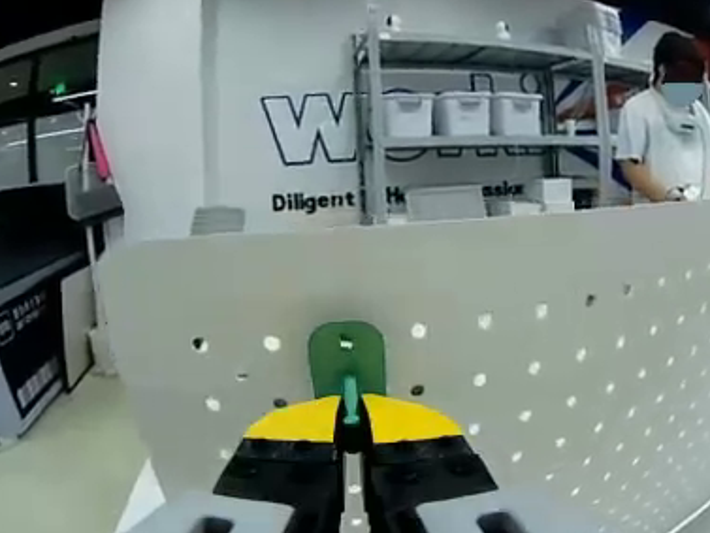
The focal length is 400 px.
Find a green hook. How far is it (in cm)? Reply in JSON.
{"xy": [349, 362], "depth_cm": 12.0}
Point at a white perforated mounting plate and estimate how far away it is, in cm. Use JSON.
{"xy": [541, 334], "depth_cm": 14.0}
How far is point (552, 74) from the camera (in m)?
2.61
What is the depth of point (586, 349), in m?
0.14
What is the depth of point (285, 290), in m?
0.13
